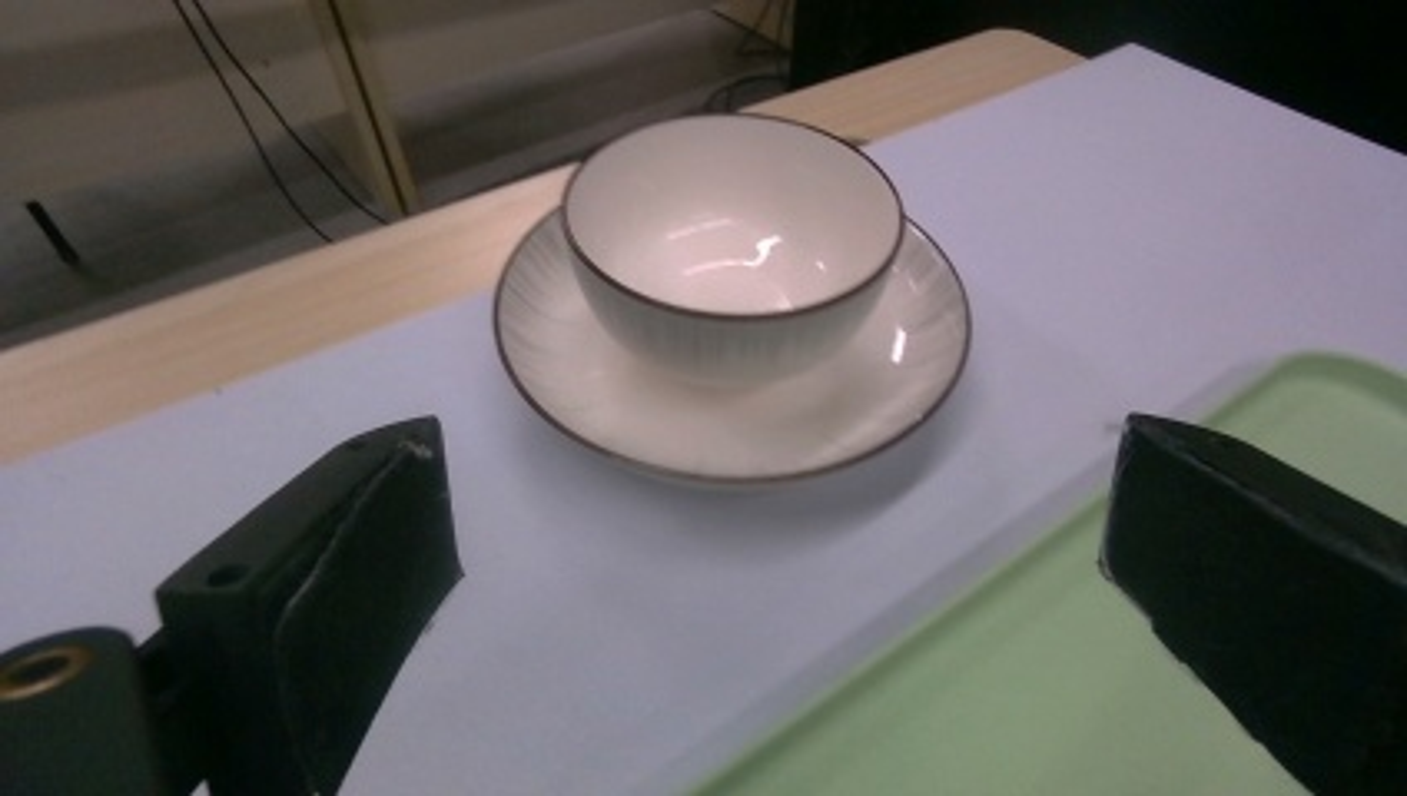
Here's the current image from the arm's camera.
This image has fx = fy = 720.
- Find the true width of the bowl. Tell me briefly.
- Somewhere near 11.1 centimeters.
- Between the saucer and the tray, what's closest to the camera? Answer in a sentence.
- The tray is closest.
